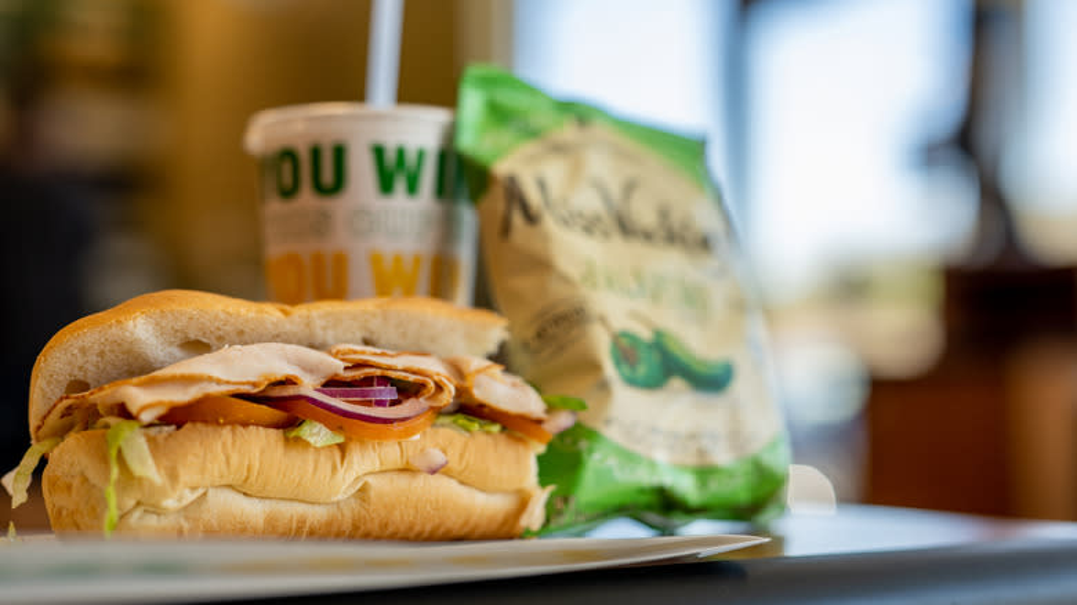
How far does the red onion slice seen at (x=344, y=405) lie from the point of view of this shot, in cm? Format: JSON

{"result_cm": 47.1}

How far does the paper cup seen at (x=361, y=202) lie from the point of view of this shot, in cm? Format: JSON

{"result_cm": 61.8}

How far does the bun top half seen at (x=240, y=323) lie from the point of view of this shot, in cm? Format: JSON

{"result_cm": 48.3}

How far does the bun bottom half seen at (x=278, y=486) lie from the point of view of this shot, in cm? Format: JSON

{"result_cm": 46.4}

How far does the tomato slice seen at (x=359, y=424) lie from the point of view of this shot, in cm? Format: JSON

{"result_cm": 47.3}

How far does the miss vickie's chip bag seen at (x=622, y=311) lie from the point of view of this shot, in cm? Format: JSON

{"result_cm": 60.1}

